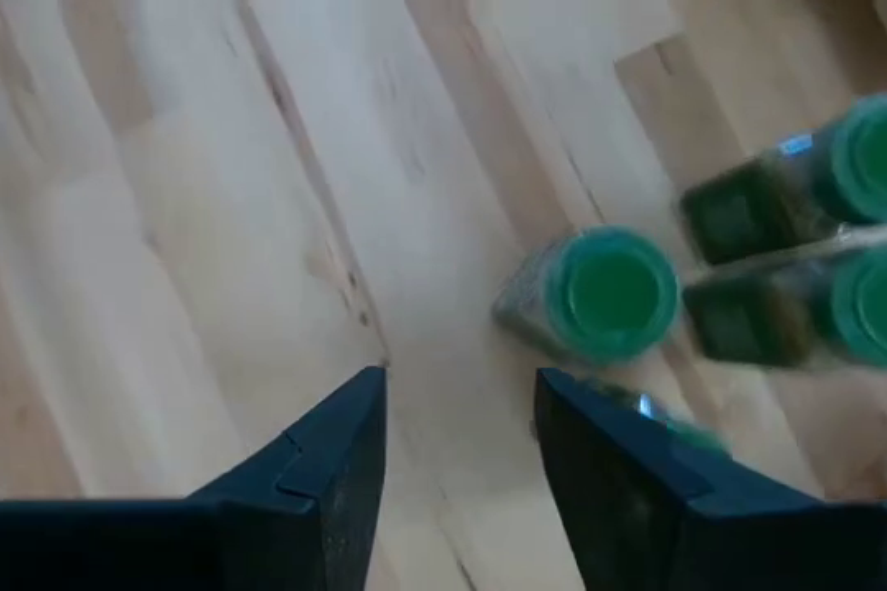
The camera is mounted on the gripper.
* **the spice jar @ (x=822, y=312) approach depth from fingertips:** 2.9 in
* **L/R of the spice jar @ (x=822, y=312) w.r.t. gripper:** Right
